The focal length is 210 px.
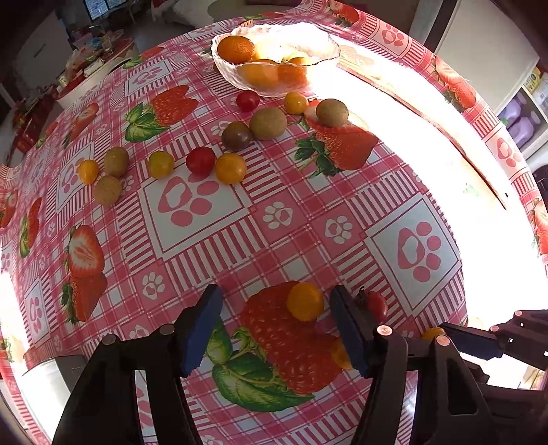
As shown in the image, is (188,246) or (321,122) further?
(321,122)

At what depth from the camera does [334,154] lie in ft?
0.494

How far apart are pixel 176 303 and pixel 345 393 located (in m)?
0.124

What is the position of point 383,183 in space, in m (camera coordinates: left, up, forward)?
(-0.081, 0.038, 0.143)

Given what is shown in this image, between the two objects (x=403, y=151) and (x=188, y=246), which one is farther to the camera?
(x=403, y=151)

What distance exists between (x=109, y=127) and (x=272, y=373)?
11.63 inches

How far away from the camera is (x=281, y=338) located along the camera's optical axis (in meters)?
0.114

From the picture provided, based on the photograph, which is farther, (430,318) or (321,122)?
(321,122)

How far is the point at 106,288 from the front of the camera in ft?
0.391

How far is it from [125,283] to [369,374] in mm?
156

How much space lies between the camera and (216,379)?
0.345 feet

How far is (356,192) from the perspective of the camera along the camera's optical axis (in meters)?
0.141

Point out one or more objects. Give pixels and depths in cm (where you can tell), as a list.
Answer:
- yellow tomato (304, 301): 10.7 cm
- glass bowl (274, 54)

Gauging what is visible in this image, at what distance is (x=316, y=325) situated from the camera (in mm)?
116

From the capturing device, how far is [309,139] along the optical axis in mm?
155

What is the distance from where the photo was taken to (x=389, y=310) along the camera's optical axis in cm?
11.8

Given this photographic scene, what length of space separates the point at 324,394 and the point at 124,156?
23.2 cm

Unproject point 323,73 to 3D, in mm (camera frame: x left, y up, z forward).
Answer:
(-41, 140, 142)
